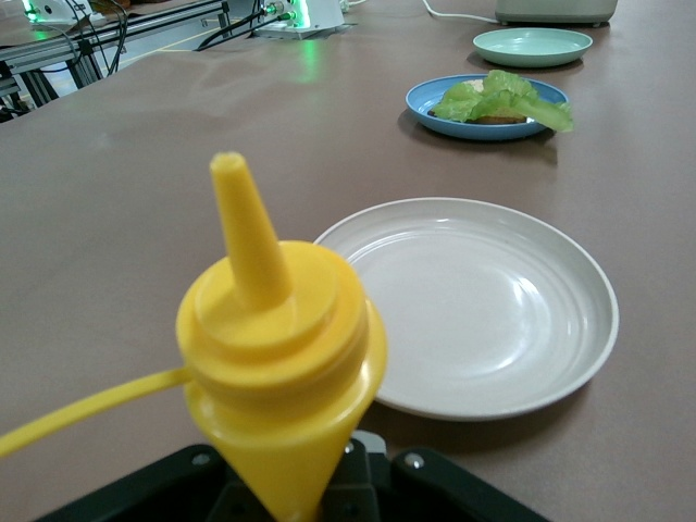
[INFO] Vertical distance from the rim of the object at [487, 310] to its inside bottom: 2.4 cm
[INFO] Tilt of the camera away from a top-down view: 51°
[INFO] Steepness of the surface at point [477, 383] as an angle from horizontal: 17°
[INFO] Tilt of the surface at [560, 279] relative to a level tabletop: 22°
